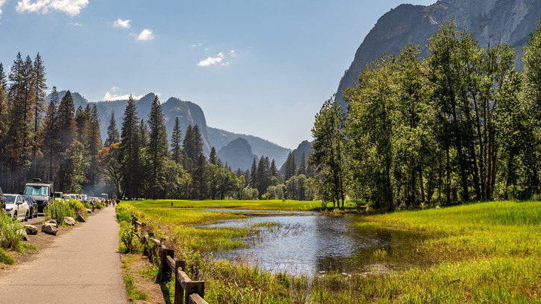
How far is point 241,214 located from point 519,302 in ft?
123

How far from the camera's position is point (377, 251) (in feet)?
49.0

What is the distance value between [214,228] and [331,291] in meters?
17.0

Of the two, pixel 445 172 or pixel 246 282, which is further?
pixel 445 172

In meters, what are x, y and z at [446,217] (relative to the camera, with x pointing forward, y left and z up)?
(24.31, -12.48, -4.67)

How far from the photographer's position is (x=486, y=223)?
20.2 meters

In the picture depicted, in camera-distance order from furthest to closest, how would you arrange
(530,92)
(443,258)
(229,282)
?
1. (530,92)
2. (443,258)
3. (229,282)

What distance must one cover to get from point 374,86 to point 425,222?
20.3 meters

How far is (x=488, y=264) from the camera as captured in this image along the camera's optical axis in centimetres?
1061

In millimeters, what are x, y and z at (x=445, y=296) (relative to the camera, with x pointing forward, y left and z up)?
(7796, -3963, -3276)

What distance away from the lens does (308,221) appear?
110ft

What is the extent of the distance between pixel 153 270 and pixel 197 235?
984cm

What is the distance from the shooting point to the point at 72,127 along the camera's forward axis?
77.5m

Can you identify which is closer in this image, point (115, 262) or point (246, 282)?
point (246, 282)

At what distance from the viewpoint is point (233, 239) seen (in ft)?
65.2

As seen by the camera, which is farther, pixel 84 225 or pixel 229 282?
pixel 84 225

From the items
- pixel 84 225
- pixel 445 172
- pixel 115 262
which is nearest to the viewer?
pixel 115 262

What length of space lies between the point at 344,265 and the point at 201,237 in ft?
32.3

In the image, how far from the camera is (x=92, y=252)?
12.8m

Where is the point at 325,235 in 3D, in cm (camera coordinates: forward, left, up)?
(2175, -348, -532)

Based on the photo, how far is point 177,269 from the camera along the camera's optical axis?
7.25 m

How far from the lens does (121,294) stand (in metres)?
7.61

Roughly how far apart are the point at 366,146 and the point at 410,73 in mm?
10217
